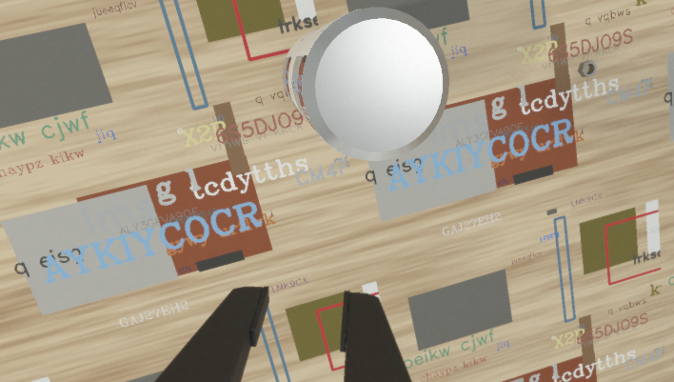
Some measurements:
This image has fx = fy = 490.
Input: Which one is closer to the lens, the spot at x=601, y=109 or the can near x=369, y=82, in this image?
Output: The can near x=369, y=82
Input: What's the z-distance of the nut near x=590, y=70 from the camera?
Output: About 32 centimetres
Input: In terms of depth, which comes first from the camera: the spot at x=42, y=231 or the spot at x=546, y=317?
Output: The spot at x=42, y=231
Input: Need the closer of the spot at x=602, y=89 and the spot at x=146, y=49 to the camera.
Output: The spot at x=146, y=49
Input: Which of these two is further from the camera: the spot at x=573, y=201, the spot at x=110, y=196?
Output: The spot at x=573, y=201
